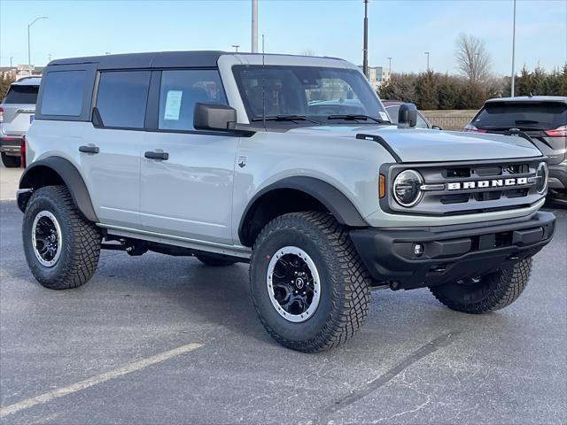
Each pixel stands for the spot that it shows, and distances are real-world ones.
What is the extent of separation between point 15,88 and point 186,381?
15.8 metres

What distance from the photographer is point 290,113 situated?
576cm

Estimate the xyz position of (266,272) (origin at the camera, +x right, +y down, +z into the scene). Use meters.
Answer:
(-0.11, 0.39, 5.18)

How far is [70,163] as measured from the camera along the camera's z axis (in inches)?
265

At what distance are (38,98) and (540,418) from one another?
5317 millimetres

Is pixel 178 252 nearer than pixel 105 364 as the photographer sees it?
No

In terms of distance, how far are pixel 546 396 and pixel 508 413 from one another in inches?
14.6

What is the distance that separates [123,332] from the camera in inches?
222

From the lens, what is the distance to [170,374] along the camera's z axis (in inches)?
186

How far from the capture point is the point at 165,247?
6.37 meters

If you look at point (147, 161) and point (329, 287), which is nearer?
point (329, 287)

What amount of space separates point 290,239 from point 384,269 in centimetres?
69

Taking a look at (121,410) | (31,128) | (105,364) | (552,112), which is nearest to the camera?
(121,410)

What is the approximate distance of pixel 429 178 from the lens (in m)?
4.66

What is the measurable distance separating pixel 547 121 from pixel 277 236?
7.71 metres

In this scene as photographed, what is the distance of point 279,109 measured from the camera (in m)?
5.74

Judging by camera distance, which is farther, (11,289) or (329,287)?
(11,289)

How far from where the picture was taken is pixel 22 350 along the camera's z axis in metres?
5.23

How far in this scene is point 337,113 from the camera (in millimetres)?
5992

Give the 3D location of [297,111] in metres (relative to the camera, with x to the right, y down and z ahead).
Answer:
(0.10, -0.75, 5.81)

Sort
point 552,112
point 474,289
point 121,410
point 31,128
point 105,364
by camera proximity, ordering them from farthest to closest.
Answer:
point 552,112 > point 31,128 > point 474,289 > point 105,364 > point 121,410

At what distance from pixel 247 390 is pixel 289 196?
1433mm

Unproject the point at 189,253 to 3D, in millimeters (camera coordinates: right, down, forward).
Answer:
(-748, 327, 6258)
